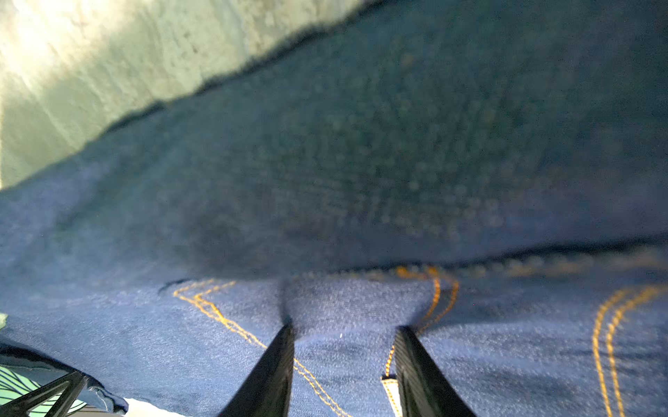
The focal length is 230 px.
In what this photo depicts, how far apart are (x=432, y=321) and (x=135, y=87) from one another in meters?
0.130

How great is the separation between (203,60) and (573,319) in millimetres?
133

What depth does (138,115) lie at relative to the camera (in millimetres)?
82

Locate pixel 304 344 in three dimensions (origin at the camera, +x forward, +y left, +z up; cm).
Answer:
(12.7, 2.0, -7.1)

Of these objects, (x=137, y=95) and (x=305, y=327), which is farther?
(x=305, y=327)

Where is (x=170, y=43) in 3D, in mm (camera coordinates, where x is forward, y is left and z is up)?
(66, 49, 43)

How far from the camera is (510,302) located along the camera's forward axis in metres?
0.075

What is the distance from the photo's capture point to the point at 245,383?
65mm

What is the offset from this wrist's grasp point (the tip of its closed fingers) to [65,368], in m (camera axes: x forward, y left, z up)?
(0.257, 0.414, -0.178)

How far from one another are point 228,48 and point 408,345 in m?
0.101

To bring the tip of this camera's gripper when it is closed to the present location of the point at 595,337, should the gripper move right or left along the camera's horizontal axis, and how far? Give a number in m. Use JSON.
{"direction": "right", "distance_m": 0.080}

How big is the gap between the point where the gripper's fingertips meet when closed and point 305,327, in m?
0.029

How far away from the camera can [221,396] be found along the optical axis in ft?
0.746

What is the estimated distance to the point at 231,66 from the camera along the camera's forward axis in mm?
66

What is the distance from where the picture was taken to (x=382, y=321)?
9.8 cm

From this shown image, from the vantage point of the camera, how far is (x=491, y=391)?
103 millimetres

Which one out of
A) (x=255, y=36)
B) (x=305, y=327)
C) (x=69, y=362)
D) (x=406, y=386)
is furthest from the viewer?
(x=69, y=362)

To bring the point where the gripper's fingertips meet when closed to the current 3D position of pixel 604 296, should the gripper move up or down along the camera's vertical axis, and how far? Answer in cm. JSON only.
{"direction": "up", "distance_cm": 2.7}

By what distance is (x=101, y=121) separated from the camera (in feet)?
0.288

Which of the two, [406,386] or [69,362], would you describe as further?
[69,362]

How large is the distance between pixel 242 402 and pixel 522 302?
8.5 centimetres

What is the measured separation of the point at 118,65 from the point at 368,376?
6.39 inches

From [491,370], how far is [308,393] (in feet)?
0.383

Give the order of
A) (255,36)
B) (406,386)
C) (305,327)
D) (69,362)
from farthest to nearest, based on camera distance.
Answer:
(69,362) > (305,327) > (406,386) > (255,36)

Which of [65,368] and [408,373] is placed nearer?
[408,373]

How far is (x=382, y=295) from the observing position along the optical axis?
88 millimetres

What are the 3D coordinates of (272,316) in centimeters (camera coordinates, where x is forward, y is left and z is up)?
(12.2, 3.6, -5.4)
